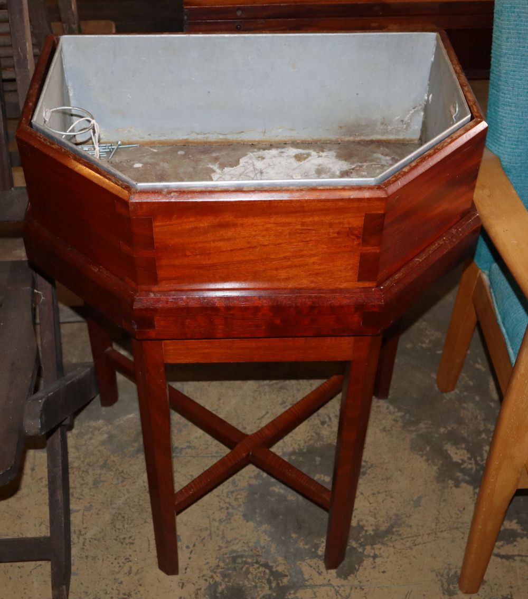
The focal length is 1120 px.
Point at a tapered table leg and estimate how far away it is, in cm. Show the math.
Pixel: (350, 444)
Endpoints: (331, 568), (368, 336)
Apparent size = √((368 − 331)² + (568 − 336)²) = 235 px
True size ≈ 34.6 cm
Distance = focal length × true size ÷ apparent size = 1120 × 34.6 ÷ 235 = 164.9 cm
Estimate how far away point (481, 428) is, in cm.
212.5
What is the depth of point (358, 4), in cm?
215.9
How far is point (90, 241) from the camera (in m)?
1.48
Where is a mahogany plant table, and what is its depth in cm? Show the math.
Pixel: (247, 290)
Endpoints: (31, 261), (471, 250)
Apparent size = √((471 − 31)² + (261 − 250)²) = 440 px
True size ≈ 57.5 cm
Distance = focal length × true size ÷ apparent size = 1120 × 57.5 ÷ 440 = 146.4 cm
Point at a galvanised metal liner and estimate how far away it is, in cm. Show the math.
Pixel: (254, 107)
Endpoints: (38, 107), (467, 107)
Apparent size = 467 − 38 = 429 px
True size ≈ 67.7 cm
Distance = focal length × true size ÷ apparent size = 1120 × 67.7 ÷ 429 = 176.7 cm
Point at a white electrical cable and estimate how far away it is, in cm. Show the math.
Pixel: (81, 118)
Endpoints: (44, 108), (99, 135)
Apparent size = √((99 − 44)² + (135 − 108)²) = 61 px
True size ≈ 9.2 cm
Distance = focal length × true size ÷ apparent size = 1120 × 9.2 ÷ 61 = 168.9 cm
